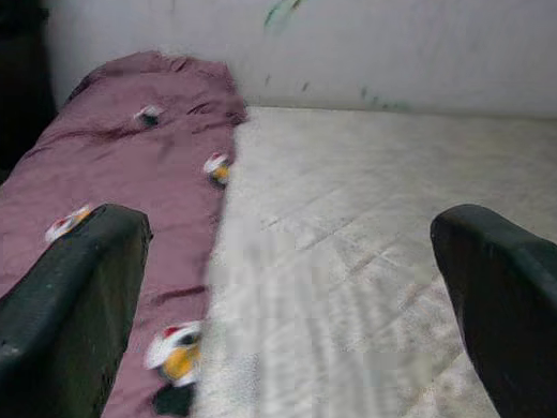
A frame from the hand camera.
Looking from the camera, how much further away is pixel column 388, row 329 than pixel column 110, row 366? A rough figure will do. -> 542 mm.
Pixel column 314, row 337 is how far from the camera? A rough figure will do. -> 603 mm.
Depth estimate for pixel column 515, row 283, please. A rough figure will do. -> 74 mm.
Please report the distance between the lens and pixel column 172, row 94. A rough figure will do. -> 1138 mm.
